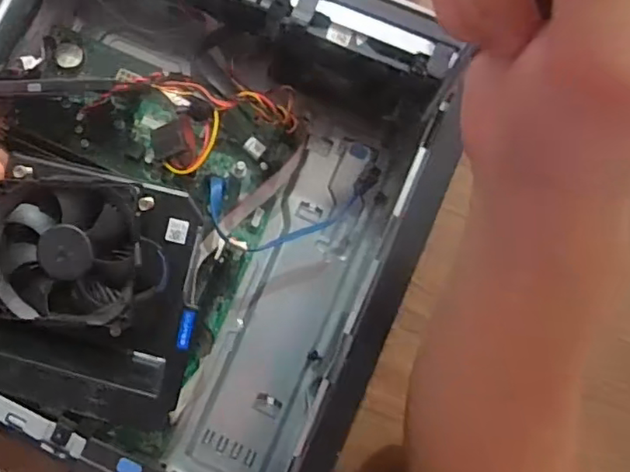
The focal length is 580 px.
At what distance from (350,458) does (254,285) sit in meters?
0.139

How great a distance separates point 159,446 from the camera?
1.227ft

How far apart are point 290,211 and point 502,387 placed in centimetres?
18.4

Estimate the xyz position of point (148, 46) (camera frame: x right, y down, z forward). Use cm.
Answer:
(-12.4, -14.1, 41.0)

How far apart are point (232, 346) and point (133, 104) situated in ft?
0.604

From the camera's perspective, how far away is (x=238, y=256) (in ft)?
1.291

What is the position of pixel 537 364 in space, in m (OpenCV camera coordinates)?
(0.080, 0.049, 0.254)

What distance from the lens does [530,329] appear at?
0.804ft

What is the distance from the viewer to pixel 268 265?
40.8cm

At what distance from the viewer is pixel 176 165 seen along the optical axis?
342 mm

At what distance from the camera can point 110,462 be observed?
278 mm

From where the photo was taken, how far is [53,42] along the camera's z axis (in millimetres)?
380

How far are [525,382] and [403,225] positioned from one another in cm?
10.2

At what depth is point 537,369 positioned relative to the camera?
25.6 centimetres

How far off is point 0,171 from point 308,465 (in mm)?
237

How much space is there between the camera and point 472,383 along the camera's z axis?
0.293 metres

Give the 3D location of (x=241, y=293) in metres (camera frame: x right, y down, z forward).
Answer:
(-0.054, 0.040, 0.402)
